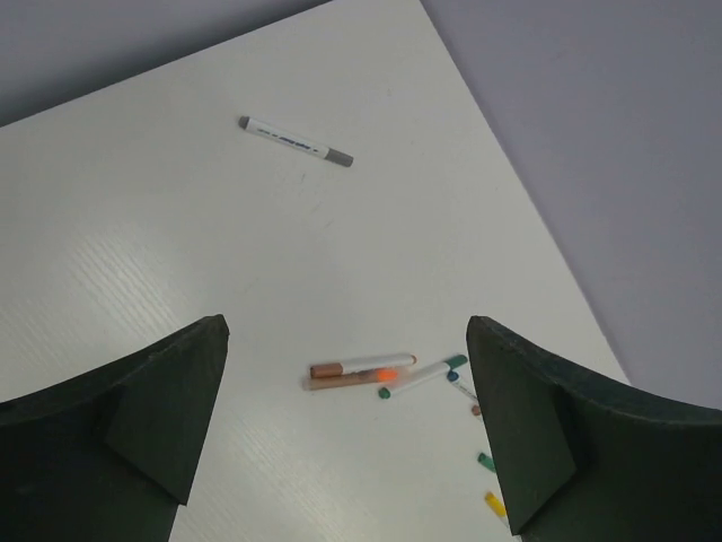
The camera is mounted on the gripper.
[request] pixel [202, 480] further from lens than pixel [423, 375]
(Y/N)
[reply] N
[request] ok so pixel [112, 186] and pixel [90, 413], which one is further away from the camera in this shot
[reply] pixel [112, 186]
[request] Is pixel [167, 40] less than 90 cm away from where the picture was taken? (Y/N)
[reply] Y
